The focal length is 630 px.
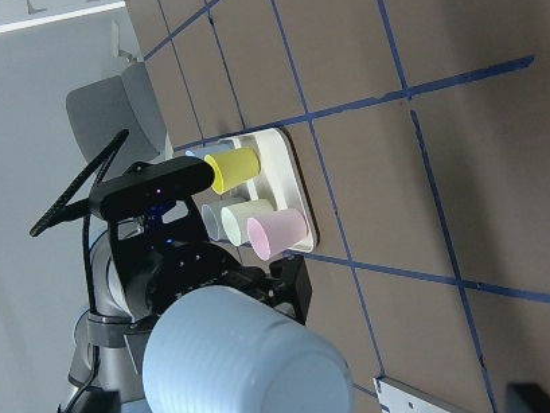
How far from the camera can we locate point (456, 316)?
0.80 metres

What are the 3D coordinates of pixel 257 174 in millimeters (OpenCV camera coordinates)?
(-33, -60, 1161)

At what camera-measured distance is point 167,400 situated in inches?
12.31

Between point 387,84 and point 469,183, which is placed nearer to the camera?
point 469,183

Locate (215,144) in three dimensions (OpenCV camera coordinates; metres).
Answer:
(-0.122, -0.128, 1.285)

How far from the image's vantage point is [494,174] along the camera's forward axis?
655mm

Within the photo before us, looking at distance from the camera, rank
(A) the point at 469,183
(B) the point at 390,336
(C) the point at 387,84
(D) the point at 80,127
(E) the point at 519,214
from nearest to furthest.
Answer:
(E) the point at 519,214
(A) the point at 469,183
(C) the point at 387,84
(B) the point at 390,336
(D) the point at 80,127

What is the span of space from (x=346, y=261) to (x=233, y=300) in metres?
0.68

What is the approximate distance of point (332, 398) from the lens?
0.961ft

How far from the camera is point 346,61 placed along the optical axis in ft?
2.66

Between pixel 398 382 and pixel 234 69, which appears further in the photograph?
pixel 234 69

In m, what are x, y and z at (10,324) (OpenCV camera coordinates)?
(-0.998, 0.445, 2.362)

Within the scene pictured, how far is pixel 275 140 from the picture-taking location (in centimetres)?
105.4

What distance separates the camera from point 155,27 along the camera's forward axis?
1.40 m

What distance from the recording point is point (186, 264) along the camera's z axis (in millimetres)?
423

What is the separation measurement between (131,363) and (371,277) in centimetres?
49.1

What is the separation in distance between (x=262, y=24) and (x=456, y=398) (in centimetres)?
61.3

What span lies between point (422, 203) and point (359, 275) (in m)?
0.23

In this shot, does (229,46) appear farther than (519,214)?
Yes

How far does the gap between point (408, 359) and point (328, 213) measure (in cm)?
24.8

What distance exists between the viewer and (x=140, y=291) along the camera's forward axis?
411 millimetres

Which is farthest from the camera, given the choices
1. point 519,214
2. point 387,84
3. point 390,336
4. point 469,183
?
point 390,336

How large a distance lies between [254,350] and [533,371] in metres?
0.53
